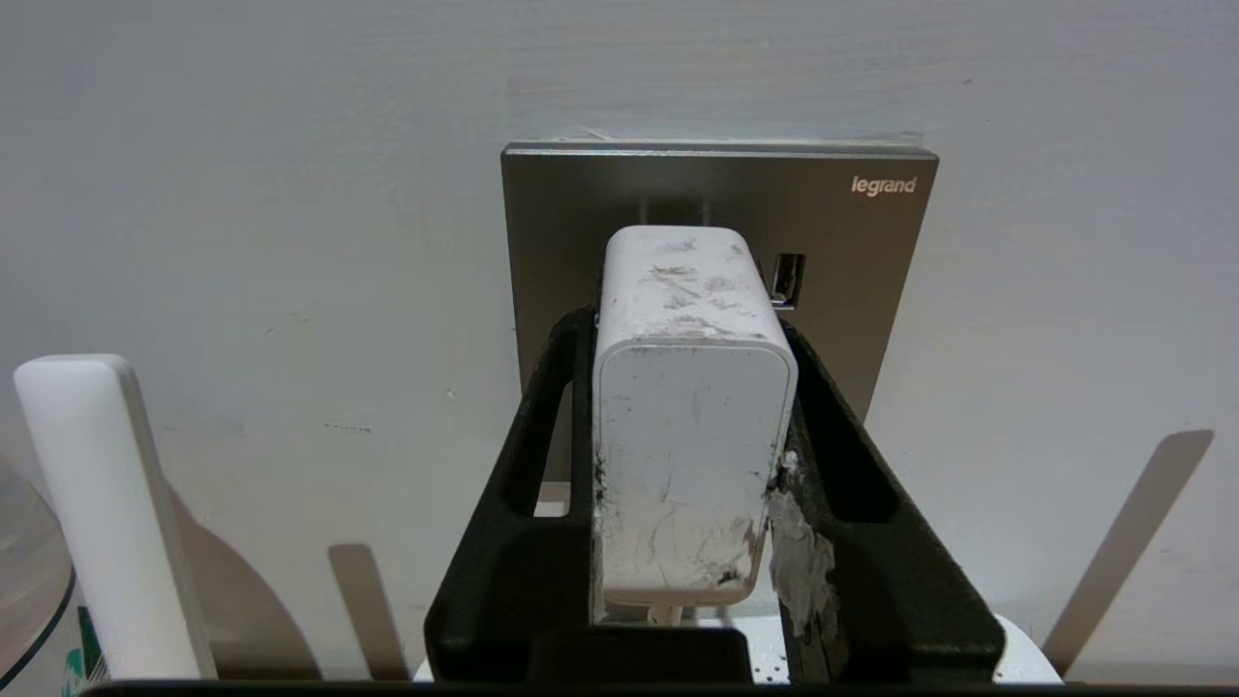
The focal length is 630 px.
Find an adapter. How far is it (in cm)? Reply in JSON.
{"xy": [692, 408], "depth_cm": 9.4}
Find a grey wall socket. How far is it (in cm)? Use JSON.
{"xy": [871, 252], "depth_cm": 14.1}
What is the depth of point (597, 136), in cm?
13.4
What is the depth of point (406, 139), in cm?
13.3
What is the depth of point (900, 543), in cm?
7.5
